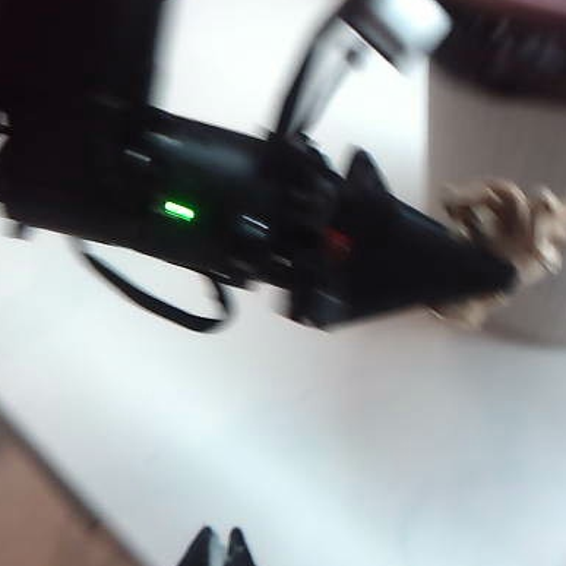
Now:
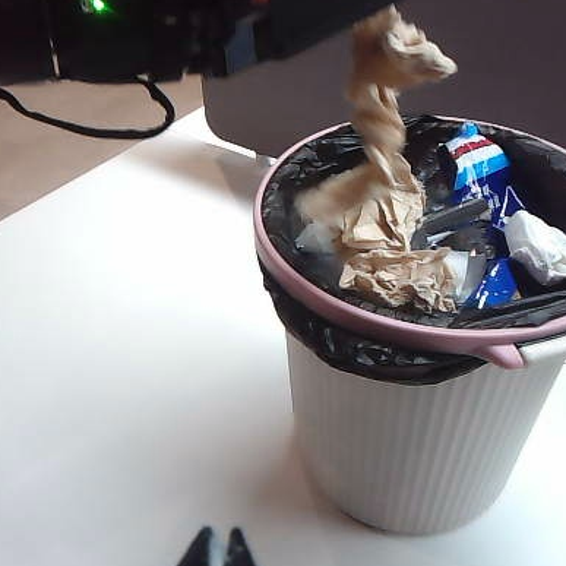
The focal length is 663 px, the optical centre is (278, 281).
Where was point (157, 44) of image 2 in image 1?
moved
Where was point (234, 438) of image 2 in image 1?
hidden
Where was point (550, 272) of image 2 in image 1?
out of view
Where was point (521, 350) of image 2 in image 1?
out of view
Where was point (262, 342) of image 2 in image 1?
[382, 150]
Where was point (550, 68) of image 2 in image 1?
out of view
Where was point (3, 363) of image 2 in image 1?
hidden
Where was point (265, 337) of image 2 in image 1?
[385, 144]
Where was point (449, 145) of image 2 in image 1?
out of view
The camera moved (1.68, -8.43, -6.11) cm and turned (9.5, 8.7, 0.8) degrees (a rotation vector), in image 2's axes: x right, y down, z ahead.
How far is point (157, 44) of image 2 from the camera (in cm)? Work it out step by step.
Match in image 1: it moved, so can't triangulate
Depth ≈ 29.2 cm
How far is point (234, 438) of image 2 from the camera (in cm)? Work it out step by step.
Match in image 1: hidden, so can't triangulate
Depth ≈ 62.0 cm
